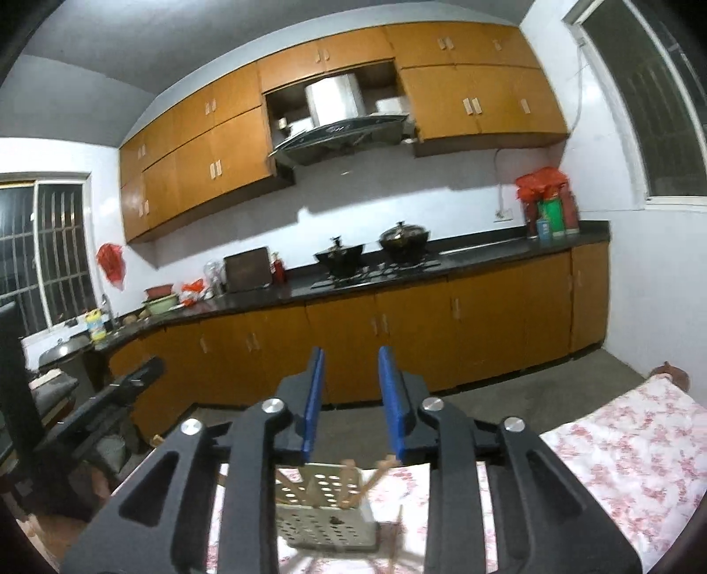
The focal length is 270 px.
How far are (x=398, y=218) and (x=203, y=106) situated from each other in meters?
1.708

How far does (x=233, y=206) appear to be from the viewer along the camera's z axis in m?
1.971

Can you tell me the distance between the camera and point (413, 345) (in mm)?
1397

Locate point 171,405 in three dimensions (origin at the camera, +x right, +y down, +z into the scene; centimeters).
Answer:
(-128.5, 83.9, 148.7)

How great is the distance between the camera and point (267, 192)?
1.867 m

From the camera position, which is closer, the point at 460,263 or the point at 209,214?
the point at 460,263

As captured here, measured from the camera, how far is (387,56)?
1250 millimetres

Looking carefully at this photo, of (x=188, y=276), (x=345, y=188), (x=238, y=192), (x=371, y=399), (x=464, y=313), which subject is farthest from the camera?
(x=188, y=276)

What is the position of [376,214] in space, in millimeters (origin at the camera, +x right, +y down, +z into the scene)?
(170, -514, 1839)

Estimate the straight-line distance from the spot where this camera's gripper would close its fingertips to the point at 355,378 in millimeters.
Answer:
1436

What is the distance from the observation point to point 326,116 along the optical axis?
57.28 inches

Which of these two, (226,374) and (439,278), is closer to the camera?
(439,278)

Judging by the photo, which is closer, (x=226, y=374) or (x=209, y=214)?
(x=226, y=374)

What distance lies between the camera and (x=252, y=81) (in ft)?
4.530

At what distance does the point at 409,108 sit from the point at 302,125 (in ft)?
2.712

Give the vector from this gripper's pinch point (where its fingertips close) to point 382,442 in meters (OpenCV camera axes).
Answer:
(0.152, 0.746, 1.085)

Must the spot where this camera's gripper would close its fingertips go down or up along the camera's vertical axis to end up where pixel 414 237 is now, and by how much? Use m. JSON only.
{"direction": "up", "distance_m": 0.318}

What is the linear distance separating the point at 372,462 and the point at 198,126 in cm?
238.3

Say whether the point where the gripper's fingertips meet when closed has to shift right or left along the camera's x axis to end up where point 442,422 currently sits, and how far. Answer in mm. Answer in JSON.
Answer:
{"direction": "right", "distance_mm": 25}

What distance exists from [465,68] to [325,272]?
67.90 inches

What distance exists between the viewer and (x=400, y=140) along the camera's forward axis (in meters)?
1.666

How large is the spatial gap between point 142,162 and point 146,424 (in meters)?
2.034

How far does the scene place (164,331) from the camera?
63.72 inches

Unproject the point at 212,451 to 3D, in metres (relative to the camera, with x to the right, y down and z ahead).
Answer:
(-0.041, 0.048, 0.061)

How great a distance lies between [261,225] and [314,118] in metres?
0.900

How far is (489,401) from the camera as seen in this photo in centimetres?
126.6

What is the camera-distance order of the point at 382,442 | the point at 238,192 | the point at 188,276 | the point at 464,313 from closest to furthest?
the point at 382,442 < the point at 464,313 < the point at 238,192 < the point at 188,276
